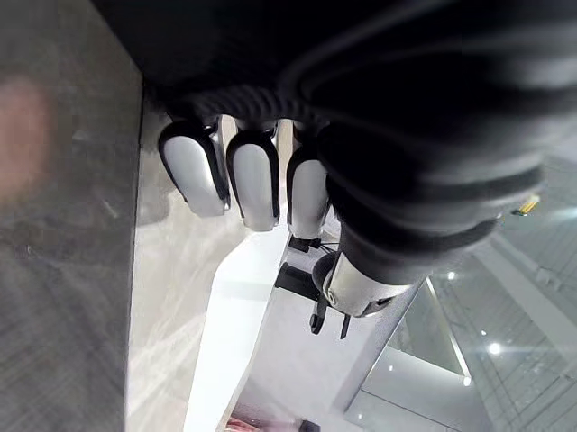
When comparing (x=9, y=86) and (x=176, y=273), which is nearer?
(x=9, y=86)

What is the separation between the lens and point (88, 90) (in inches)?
3.10

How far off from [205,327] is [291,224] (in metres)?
0.17

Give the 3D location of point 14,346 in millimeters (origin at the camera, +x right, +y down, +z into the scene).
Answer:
(-92, 39, 89)

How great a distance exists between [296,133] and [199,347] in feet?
0.73

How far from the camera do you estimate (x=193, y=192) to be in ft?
0.33

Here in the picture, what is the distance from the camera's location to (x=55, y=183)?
0.265 ft

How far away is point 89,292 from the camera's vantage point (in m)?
0.11

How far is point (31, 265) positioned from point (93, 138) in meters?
0.04

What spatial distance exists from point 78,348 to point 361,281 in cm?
12.0

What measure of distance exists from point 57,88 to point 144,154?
35mm

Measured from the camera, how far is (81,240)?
96mm

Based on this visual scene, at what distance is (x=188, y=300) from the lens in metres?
0.19

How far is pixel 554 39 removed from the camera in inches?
1.52

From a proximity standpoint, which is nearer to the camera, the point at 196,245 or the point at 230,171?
the point at 230,171

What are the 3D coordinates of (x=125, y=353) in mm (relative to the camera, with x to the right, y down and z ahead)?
(-88, 66, 143)

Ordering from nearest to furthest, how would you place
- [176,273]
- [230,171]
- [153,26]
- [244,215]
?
[153,26] < [230,171] < [244,215] < [176,273]

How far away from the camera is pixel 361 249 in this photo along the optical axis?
8.8 centimetres

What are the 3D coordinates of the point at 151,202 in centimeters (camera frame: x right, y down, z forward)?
(-6.2, -1.0, 11.9)

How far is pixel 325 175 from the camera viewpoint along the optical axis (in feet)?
0.30

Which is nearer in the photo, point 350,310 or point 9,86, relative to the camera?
point 9,86

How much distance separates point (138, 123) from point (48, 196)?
1.42 inches

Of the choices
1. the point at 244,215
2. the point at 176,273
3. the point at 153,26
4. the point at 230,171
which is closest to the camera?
the point at 153,26
